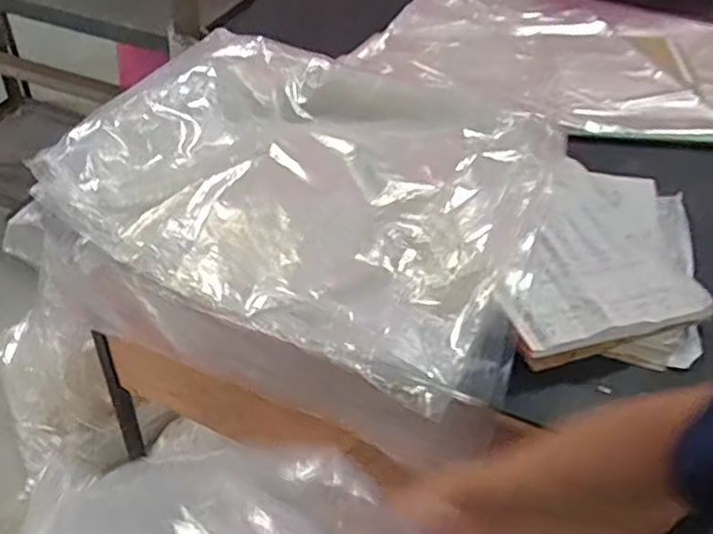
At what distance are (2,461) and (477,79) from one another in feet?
4.638

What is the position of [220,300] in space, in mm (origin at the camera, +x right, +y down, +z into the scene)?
(-154, 38, 743)

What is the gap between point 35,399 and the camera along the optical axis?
4.469 feet

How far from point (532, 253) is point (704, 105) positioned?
531 millimetres

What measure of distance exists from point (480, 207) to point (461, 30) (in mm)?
540

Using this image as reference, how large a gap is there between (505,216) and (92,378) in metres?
0.945

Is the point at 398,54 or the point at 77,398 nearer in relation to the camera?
the point at 398,54

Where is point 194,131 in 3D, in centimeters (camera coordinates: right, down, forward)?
(-22.2, -18.6, 90.1)

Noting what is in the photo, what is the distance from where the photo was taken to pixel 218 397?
0.998 m

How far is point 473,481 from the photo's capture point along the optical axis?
1.828ft

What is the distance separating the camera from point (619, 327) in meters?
0.732

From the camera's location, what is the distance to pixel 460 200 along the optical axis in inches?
33.47

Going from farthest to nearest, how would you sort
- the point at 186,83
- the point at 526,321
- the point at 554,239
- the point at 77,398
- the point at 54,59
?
1. the point at 54,59
2. the point at 77,398
3. the point at 186,83
4. the point at 554,239
5. the point at 526,321

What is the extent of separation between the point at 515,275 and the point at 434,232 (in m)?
0.108

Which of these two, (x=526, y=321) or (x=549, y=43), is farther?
(x=549, y=43)

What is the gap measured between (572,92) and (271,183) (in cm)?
54.0

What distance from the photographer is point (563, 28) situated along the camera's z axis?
130.3 centimetres

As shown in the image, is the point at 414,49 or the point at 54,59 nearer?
the point at 414,49

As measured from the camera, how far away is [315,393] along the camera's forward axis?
2.460 ft

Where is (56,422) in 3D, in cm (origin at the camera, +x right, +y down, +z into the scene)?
(-64.6, 33.7, 137.8)

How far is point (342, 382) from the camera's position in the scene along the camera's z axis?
71.4cm

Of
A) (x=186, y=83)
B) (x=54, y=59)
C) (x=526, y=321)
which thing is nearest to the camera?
(x=526, y=321)

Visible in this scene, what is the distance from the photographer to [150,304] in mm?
765
